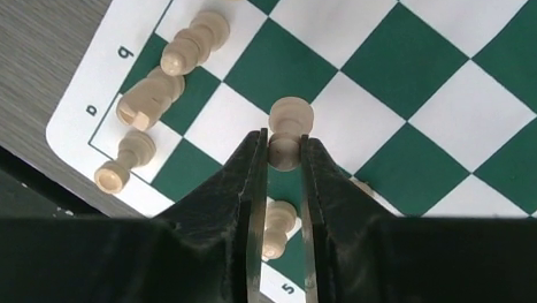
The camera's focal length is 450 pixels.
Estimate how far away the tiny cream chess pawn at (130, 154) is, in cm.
20.9
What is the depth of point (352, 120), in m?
0.197
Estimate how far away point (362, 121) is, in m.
0.197
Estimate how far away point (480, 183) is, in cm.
19.9
